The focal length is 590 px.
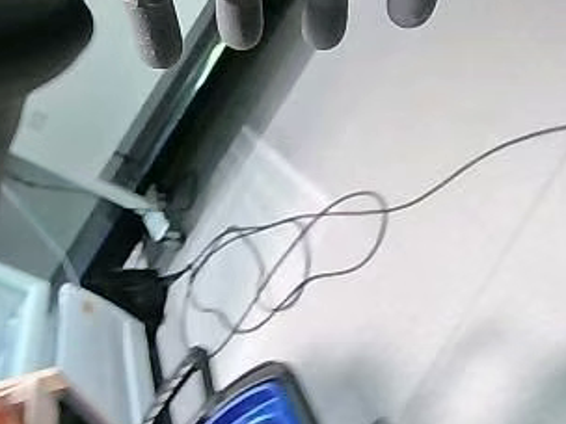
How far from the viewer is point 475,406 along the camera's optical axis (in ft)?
2.640

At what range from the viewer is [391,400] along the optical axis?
92.4 centimetres

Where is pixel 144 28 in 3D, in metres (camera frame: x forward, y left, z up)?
(0.163, 0.039, 0.052)

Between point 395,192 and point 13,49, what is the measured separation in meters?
1.122

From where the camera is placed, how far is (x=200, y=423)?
58.6cm

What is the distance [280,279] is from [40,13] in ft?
4.318

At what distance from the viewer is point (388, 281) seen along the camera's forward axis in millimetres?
1054

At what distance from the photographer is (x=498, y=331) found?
32.54 inches

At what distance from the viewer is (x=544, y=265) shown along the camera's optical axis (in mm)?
815

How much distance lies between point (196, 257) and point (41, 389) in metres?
1.056

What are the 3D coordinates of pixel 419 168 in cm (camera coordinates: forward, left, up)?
(112.5, -26.1, 8.6)

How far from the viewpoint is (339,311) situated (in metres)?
1.126

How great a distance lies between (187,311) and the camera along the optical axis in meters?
1.715

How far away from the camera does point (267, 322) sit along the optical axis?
1328 mm

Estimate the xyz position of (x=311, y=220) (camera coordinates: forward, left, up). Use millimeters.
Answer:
(1365, -65, -17)
